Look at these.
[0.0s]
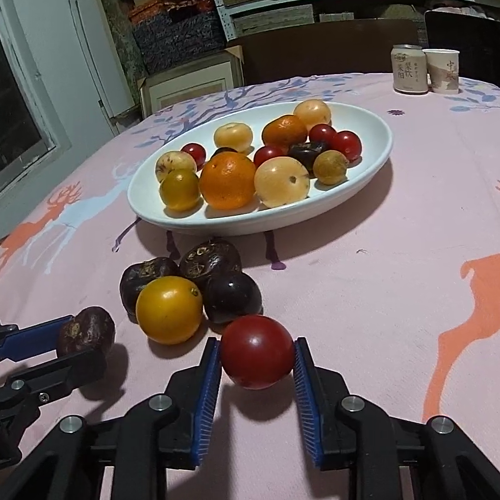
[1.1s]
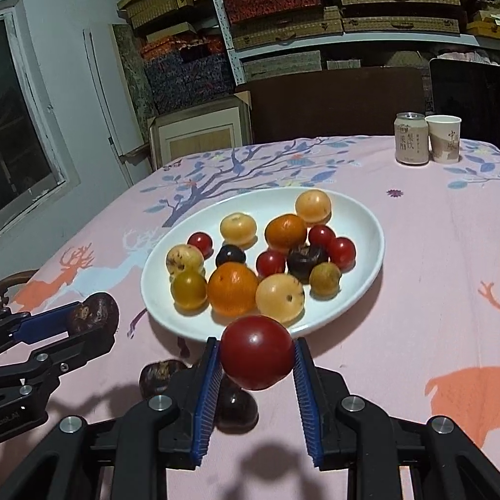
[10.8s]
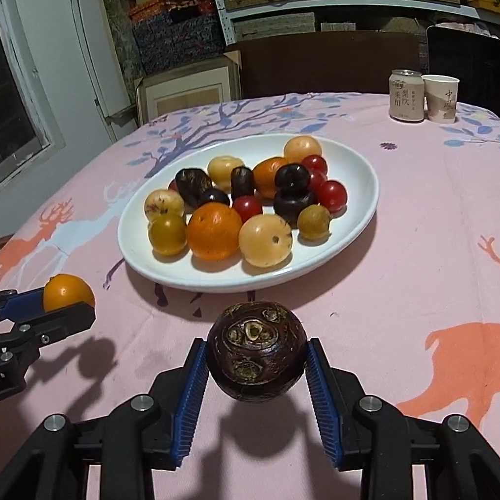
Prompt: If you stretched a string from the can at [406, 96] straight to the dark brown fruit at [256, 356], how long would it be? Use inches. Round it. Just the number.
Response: 20

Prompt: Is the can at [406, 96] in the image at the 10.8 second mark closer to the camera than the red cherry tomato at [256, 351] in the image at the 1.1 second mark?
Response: No

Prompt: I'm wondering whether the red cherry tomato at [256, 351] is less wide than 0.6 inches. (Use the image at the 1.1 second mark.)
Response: No

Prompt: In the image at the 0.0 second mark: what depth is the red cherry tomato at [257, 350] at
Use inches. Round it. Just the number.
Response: 4

